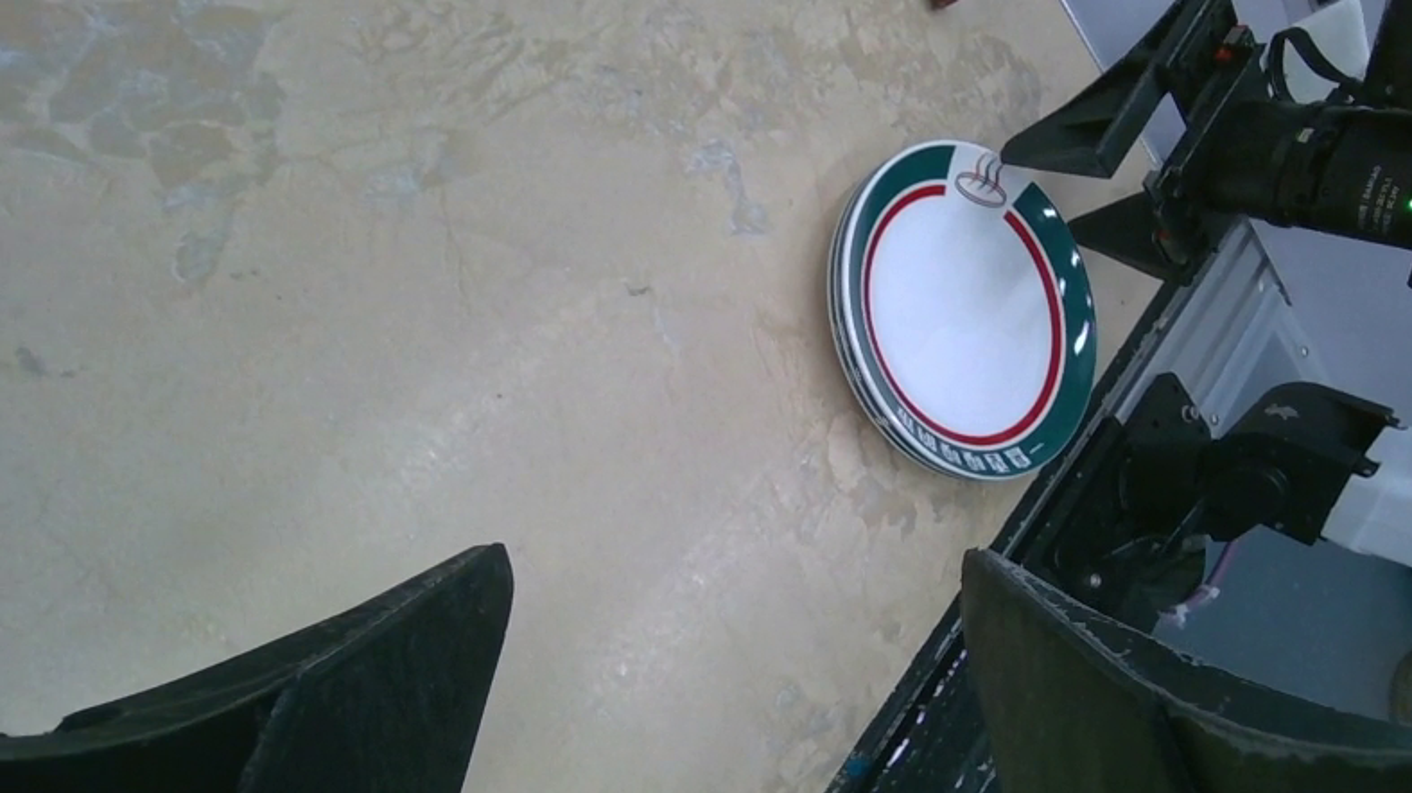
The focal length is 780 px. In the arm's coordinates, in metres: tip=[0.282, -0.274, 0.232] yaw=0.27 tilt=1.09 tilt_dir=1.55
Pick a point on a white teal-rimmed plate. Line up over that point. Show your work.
White teal-rimmed plate: pixel (958, 277)
Where the gripper would land: (506, 567)
Offset right in the picture ≈ 0.255 m
Offset up in the picture ≈ 0.179 m
Picture right, in the arm's axes = (cos(yaw), sin(yaw)) = (cos(0.27), sin(0.27)) = (0.964, 0.267)
Picture up, in the arm's axes = (-sin(yaw), cos(yaw)) = (-0.267, 0.964)
Move = offset right × picture right + offset up × picture up = 0.255 × (0.964, 0.267) + 0.179 × (-0.267, 0.964) = (0.198, 0.241) m
Goal = tip + move = (0.282, -0.274) + (0.198, 0.241) = (0.480, -0.033) m
Length of the move = √(0.198² + 0.241²) = 0.312 m
Already lined up (within 0.02 m)? 0.312 ≥ 0.02, so no
